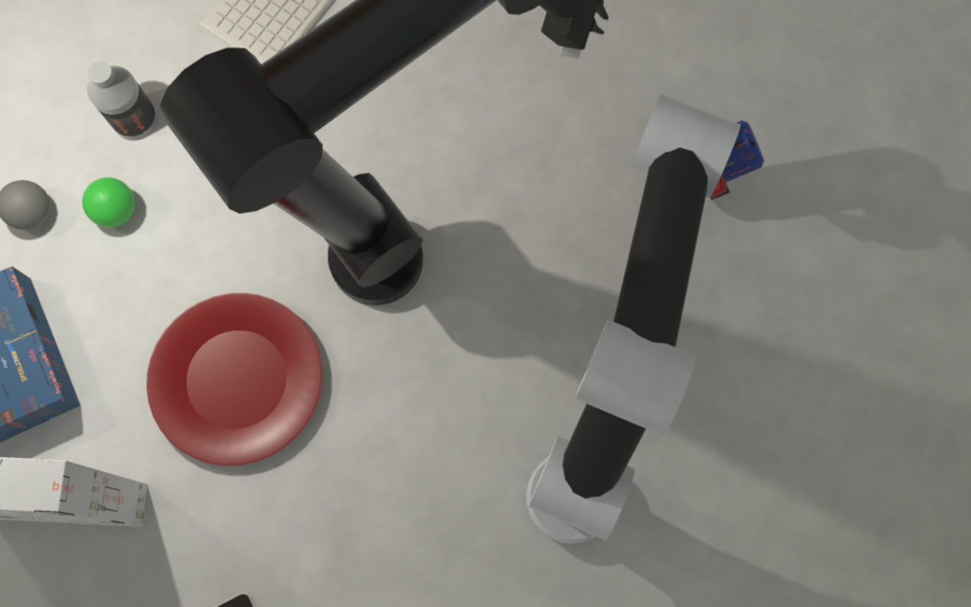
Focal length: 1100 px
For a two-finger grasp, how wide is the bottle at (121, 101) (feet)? 0.2 feet
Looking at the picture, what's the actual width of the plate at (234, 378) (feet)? 0.7 feet
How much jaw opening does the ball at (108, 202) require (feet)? 0.2 feet
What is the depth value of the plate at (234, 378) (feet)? 4.7 feet
